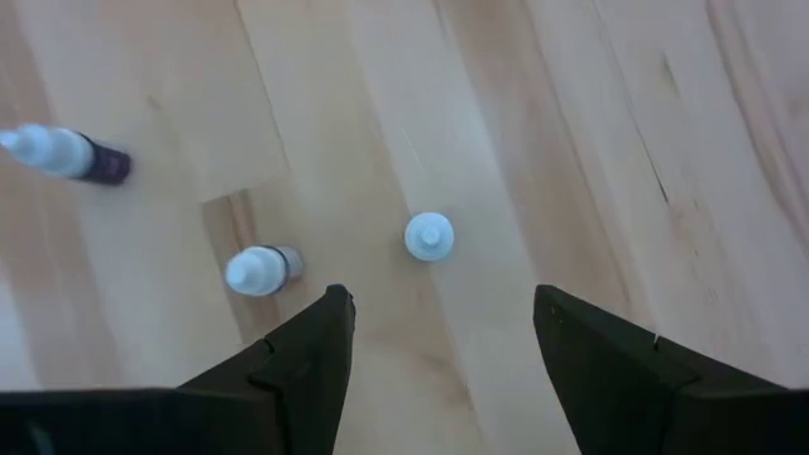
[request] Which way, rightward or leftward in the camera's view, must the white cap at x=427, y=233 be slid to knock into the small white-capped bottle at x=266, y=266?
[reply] Leftward.
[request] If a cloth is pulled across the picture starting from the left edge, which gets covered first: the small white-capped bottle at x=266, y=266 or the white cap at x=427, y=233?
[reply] The small white-capped bottle.
